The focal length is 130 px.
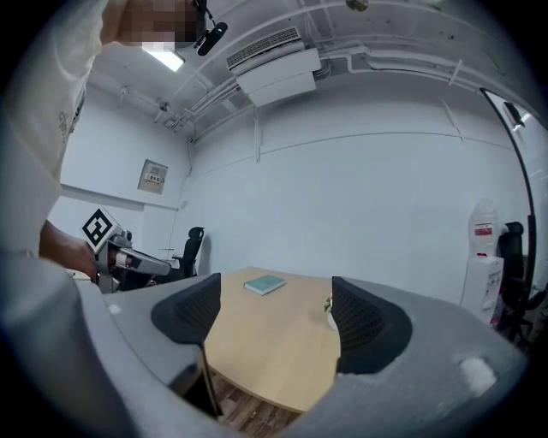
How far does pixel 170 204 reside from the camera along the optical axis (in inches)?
79.78

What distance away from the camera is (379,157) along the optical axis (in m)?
0.931

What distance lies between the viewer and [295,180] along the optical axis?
1.278 metres

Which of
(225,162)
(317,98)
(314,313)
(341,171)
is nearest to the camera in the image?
(314,313)

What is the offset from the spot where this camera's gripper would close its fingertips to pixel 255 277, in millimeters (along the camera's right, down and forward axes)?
(-144, 449, 888)

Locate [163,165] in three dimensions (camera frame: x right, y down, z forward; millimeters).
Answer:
(-2028, -940, 1865)

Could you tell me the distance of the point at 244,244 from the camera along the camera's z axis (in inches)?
57.28

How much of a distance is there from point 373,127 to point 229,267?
89.68 inches

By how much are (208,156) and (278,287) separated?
2363mm

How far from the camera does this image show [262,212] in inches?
55.28

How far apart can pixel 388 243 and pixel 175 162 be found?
3340mm

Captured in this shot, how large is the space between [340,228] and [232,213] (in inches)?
49.09

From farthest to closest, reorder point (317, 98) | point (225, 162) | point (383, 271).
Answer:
point (225, 162) > point (317, 98) > point (383, 271)

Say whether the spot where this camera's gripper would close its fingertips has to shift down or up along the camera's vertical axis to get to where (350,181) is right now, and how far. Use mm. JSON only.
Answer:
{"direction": "up", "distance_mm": 363}

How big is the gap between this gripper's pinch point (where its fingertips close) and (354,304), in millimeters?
72

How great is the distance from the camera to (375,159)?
94.8cm

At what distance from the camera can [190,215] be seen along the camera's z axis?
2080 mm

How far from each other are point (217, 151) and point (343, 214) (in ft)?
7.016

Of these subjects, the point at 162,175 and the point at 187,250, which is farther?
the point at 162,175

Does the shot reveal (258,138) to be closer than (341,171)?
No

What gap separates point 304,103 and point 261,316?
85.36 inches

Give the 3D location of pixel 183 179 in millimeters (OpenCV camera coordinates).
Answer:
(-1807, -746, 2227)

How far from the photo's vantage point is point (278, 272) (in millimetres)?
1157

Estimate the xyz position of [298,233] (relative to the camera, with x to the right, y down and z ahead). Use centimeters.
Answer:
(22.8, 16.4, 118.7)

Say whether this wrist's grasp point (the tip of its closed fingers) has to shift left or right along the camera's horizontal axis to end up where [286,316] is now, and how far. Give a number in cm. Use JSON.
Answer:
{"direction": "right", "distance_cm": 6.2}

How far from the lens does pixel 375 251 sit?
0.870 metres

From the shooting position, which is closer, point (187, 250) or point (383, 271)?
point (383, 271)
